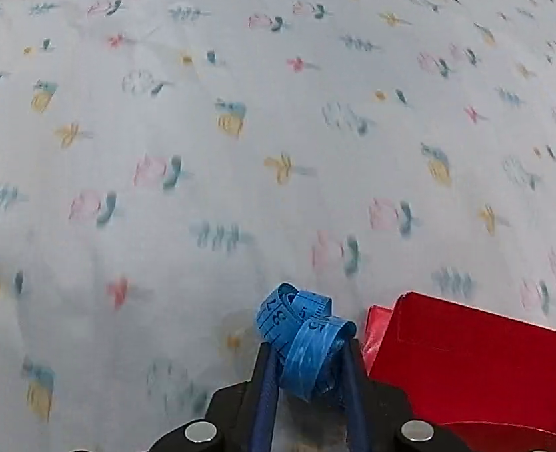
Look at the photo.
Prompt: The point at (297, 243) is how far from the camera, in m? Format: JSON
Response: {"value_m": 0.155}

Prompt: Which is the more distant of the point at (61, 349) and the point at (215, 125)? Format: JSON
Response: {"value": "point at (215, 125)"}

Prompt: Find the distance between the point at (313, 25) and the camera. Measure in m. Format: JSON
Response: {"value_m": 0.210}

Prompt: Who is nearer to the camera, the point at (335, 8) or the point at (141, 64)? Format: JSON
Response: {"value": "point at (141, 64)"}

